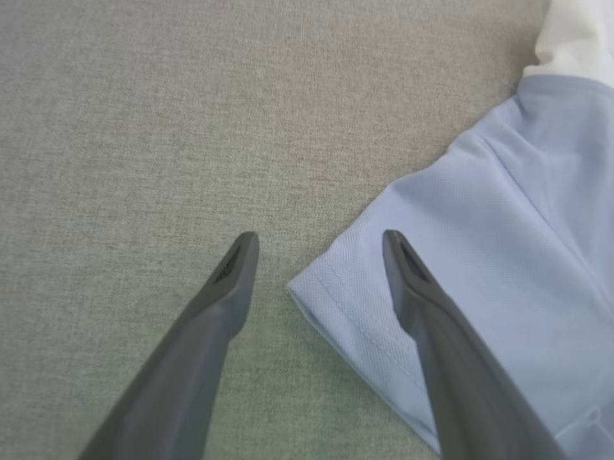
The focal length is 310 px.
Of the spot at pixel <284, 62> and the spot at pixel <346, 427>, the one sitting further away is the spot at pixel <284, 62>.
Relative to the camera, the spot at pixel <5, 105> sits at a depth of 5.8 inches.
Taking depth into account, the spot at pixel <5, 105> and the spot at pixel <523, 163> are 10.1 inches apart.
Relative to the camera, the spot at pixel <523, 163> sits at a depth of 5.8 inches.
The distance from the camera to the spot at pixel <284, 338> is 5.1 inches.
The segment joining the spot at pixel <284, 338> and the spot at pixel <346, 427> has a length of 1.7 inches.
The z-distance from the camera to the spot at pixel <118, 184> is 5.5 inches.
